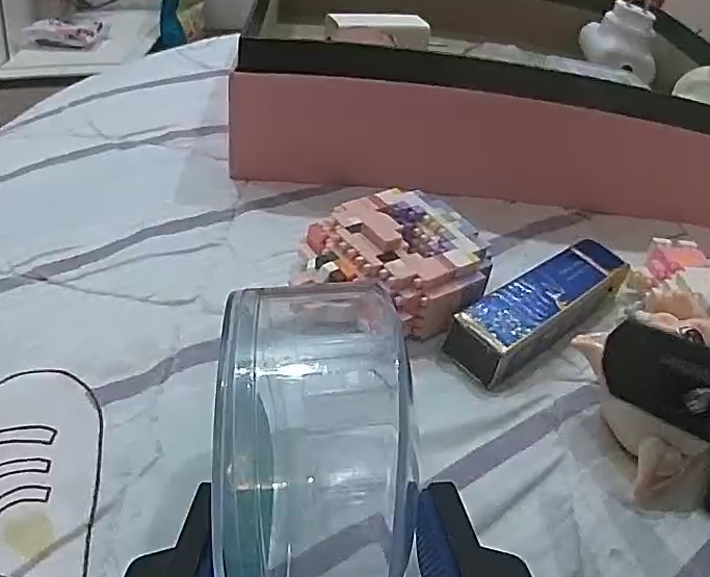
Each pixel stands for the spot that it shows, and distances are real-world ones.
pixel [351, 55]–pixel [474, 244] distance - 3.3 in.
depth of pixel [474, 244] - 7.3 in.
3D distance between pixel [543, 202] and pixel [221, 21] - 49.8 in.
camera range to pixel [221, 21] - 52.0 in.
